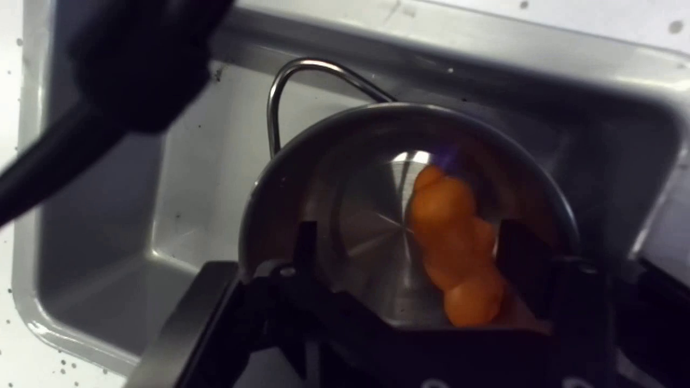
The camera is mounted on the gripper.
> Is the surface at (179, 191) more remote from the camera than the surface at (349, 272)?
yes
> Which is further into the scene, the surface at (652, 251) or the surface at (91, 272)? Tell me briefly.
That would be the surface at (91, 272).
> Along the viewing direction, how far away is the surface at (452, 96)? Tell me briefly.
The surface at (452, 96) sits about 197 mm away.
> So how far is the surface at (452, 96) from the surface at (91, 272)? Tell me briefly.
~220 mm
